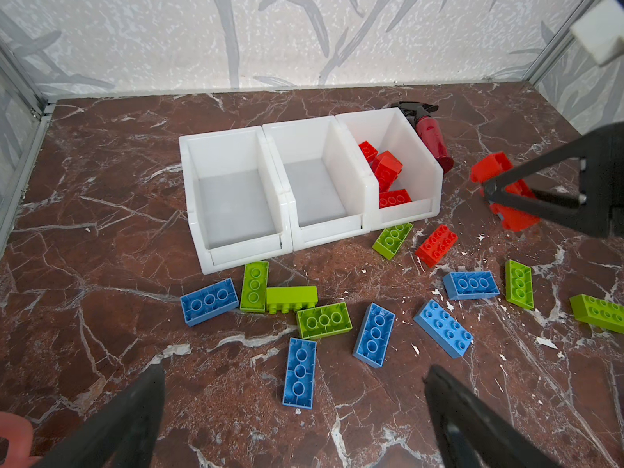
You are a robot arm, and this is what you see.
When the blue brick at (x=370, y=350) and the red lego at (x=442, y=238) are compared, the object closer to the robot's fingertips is the blue brick.
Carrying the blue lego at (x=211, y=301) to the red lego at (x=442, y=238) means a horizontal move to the right in the frame.
